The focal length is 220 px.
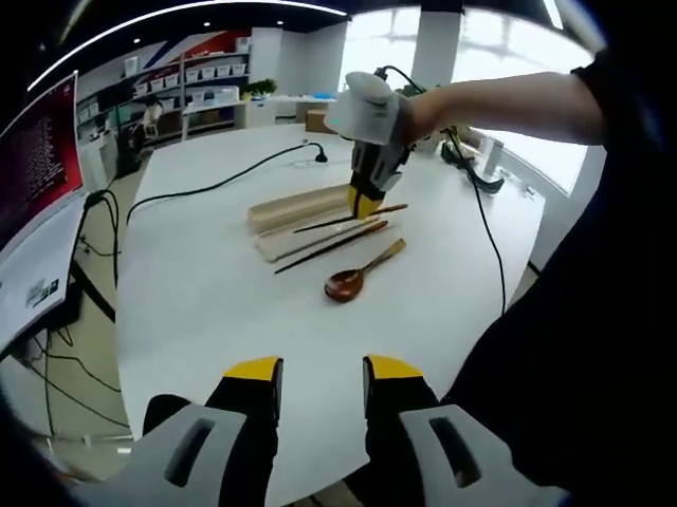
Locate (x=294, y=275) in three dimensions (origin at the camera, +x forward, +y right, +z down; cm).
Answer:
(29.8, -4.9, 2.6)

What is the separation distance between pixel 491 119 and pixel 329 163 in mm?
497

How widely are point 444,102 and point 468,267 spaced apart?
0.939 feet

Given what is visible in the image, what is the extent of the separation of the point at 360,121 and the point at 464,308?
0.944 feet

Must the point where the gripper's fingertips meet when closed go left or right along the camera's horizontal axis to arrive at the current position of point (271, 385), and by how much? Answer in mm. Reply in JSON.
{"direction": "left", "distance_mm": 21}

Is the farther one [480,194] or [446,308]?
[480,194]

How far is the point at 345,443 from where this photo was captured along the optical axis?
6.05 inches

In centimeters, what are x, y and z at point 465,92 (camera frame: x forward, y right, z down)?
(17.0, 15.7, -18.9)

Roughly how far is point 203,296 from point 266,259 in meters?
0.104

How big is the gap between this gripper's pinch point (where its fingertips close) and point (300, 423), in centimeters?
11.7

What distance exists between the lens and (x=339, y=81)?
351.6cm

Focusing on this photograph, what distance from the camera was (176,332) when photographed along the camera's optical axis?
0.208 metres

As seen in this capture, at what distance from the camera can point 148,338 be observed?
0.190m

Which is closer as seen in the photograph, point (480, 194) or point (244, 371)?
point (244, 371)

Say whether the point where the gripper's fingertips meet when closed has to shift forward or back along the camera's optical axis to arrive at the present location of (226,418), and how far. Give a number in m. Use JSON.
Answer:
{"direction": "back", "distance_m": 0.072}

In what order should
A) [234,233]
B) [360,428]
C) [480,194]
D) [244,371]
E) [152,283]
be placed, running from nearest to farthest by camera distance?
[244,371], [360,428], [152,283], [234,233], [480,194]

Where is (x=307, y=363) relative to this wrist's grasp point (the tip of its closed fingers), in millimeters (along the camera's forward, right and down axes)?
(88, -22, 62)

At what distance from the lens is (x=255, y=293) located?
0.268 meters

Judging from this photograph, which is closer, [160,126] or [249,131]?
[249,131]

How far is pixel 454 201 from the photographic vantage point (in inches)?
22.07

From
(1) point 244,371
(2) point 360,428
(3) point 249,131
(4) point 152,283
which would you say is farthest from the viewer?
(3) point 249,131

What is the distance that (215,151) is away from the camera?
64.6cm

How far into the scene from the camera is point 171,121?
3.212 meters

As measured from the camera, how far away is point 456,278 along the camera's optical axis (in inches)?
12.99

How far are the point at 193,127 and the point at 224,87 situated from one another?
1.209m

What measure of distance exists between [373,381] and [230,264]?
272 mm

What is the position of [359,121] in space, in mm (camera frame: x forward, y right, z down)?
(187, 27, -129)
